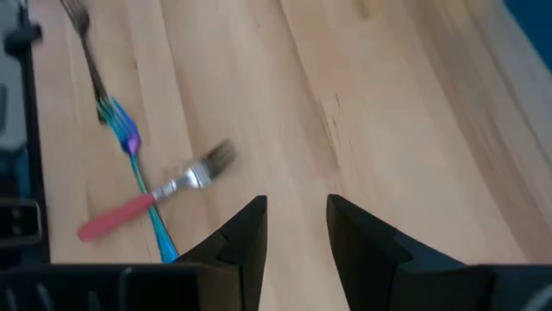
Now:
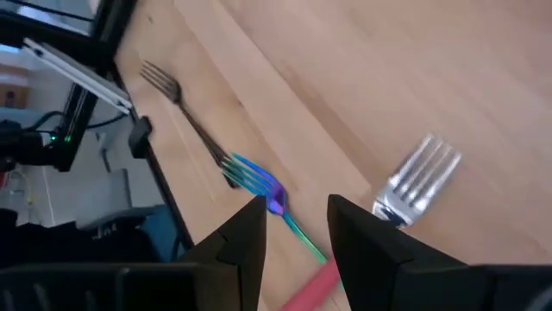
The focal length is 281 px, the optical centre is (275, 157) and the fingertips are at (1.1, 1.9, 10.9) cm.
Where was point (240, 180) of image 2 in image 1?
[109, 118]
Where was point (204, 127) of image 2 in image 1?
[98, 69]
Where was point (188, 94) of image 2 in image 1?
[94, 33]
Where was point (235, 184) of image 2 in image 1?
[103, 120]
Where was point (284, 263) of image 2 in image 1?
[117, 187]
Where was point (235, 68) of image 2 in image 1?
[144, 40]
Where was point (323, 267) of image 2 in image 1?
[142, 196]
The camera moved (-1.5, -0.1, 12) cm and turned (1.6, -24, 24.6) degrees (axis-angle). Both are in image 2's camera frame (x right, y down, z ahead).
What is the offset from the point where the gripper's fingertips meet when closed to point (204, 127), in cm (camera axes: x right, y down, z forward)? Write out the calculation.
Match in image 1: (98, 69)
Lens distortion: small, but there's too little parallax to triangulate reliably
Depth ~ 28.7 cm
Right of the camera = (x - centre x) * depth / focal length = (204 - 275) * 28.7 / 281 = -7.3 cm
Down from the camera = (y - centre y) * depth / focal length = (127 - 157) * 28.7 / 281 = -3.1 cm
From the fingertips = (right, down, depth) - fingertips = (-7.3, -3.1, 28.7) - (1.1, 1.9, 10.9) = (-8.4, -5.0, 17.8) cm
If I closed now, would that point be between the fingertips? no
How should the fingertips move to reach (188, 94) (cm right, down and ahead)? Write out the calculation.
Match in image 1: (94, 33)
Lens distortion: small
With the camera's turn undone = (94, 33) rotated by (-1.6, 24, -24.6) degrees = (204, 111)
Disparity in y = 111 - 94 = 17 px
Pixels from centre = 111 - 157 = -46 px
Depth = (focal length * move down - pixels from centre * move ahead) / disparity = (281 * (-0.1) - (-46) * 12) / 17 = (-28.1 - (-552)) / 17 = 523.9 / 17 = 30.8 cm
Right of the camera = (x - centre x) * depth / focal length = (188 - 275) * 30.8 / 281 = -9.5 cm
Down from the camera = (y - centre y) * depth / focal length = (94 - 157) * 30.8 / 281 = -6.9 cm
From the fingertips = (right, down, depth) - fingertips = (-9.5, -6.9, 30.8) - (1.1, 1.9, 10.9) = (-10.6, -8.8, 19.9) cm
If I closed now, would that point be between the fingertips? no
